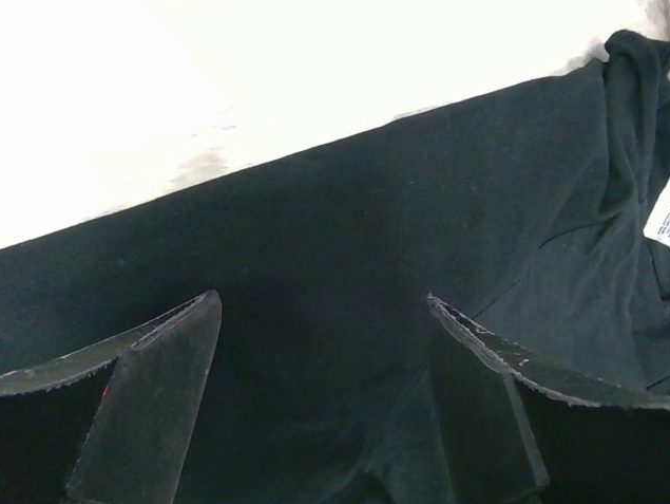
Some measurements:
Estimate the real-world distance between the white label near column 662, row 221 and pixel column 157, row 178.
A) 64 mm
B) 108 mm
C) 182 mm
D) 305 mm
D

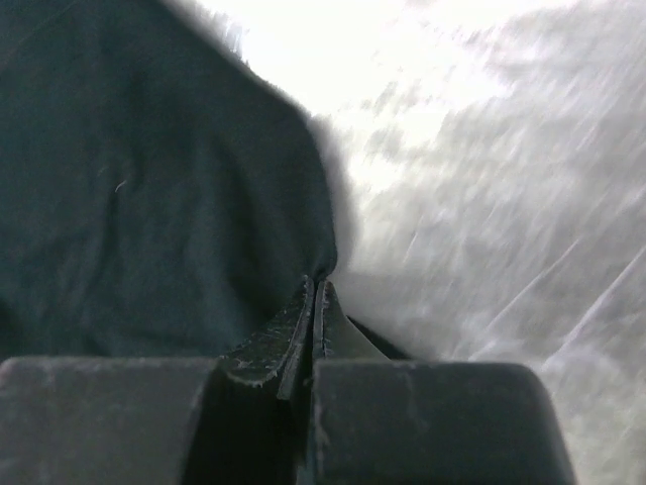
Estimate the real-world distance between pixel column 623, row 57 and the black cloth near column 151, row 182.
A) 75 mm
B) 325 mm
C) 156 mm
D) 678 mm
C

